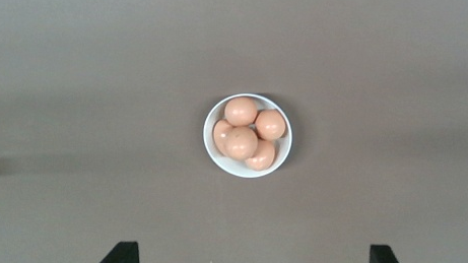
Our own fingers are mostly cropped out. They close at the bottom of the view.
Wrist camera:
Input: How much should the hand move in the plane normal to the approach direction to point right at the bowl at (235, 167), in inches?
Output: 2.1 inches left / 2.5 inches down
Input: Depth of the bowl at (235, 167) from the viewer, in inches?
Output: 21.6 inches
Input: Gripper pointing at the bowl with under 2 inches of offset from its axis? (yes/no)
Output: No
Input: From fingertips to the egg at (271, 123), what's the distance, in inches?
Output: 14.0 inches
